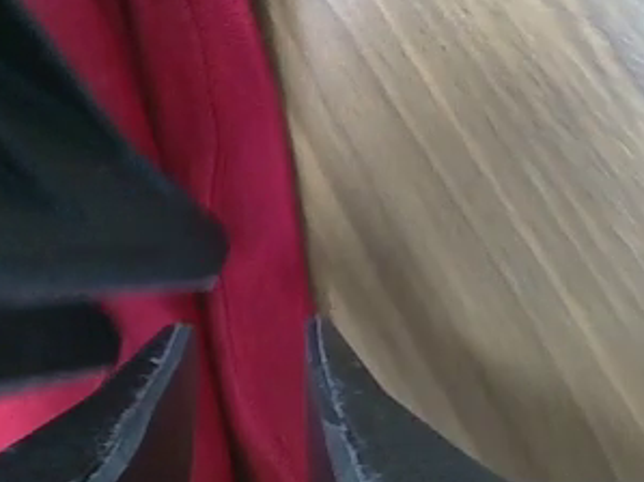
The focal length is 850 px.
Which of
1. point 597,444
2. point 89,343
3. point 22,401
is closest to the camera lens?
point 597,444

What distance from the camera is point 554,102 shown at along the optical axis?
0.418ft

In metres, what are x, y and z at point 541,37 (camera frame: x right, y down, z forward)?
(0.033, -0.030, 0.128)

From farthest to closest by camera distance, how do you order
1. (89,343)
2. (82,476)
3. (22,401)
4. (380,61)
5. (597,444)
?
(22,401)
(89,343)
(380,61)
(597,444)
(82,476)

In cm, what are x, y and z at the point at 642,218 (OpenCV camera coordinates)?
(4.5, -0.3, 12.0)

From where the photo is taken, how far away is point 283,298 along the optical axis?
0.541 ft

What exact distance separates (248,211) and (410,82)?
0.140ft

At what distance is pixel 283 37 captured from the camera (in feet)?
0.535

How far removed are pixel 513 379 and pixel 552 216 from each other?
0.089 feet

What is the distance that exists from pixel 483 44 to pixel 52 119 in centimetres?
7.3

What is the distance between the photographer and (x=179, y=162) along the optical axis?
0.177 meters

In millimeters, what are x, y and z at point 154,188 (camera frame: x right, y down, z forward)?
(-31, -10, 154)

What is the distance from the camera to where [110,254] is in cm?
14.0

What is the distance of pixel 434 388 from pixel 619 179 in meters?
0.048

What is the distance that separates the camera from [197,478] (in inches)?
6.47

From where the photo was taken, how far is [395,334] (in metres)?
0.152

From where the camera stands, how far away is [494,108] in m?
0.134

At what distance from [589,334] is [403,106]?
4.8 cm

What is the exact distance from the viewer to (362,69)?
15.1 cm

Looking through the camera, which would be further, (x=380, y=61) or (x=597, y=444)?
(x=380, y=61)

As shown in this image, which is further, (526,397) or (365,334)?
(365,334)

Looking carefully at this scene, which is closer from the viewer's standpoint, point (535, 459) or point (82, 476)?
point (82, 476)

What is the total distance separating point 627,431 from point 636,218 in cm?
3.1
